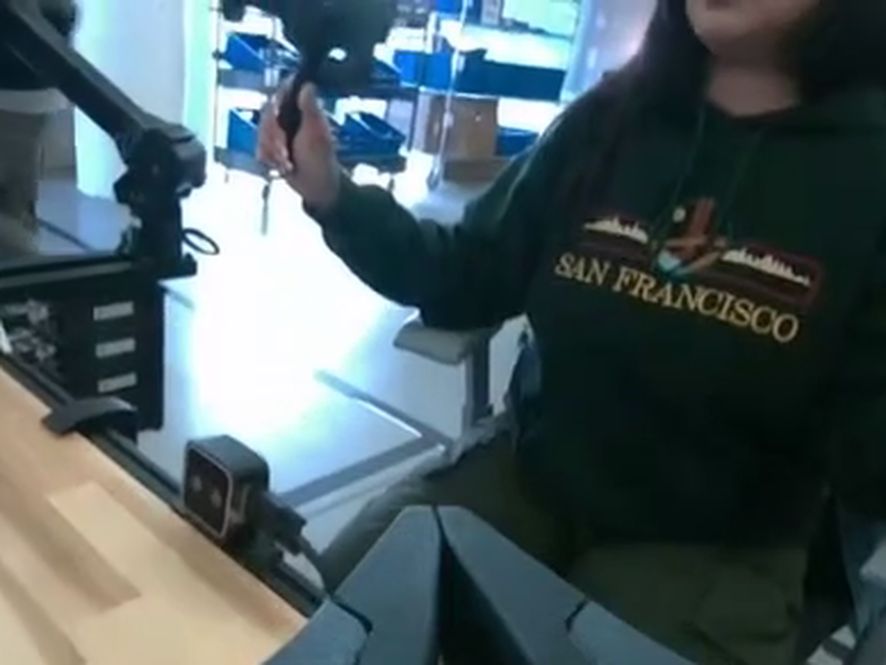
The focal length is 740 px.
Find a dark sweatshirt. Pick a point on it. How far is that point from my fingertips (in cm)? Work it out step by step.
Where the fingertips would meet: pixel (440, 547), depth ≈ 11.0 cm
Dark sweatshirt: pixel (739, 374), depth ≈ 66.9 cm
Forward = object depth − fingertip depth = 66.9 − 11.0 = 55.9 cm
Right of the fingertips ≈ 32.5 cm
Down from the fingertips ≈ -5.9 cm
Total distance = √(forward² + right² + down²) = √(55.9² + 32.5² + (-5.9)²) = 64.9 cm
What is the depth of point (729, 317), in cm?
66.6
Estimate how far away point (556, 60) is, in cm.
538.8
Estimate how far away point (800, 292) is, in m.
0.640
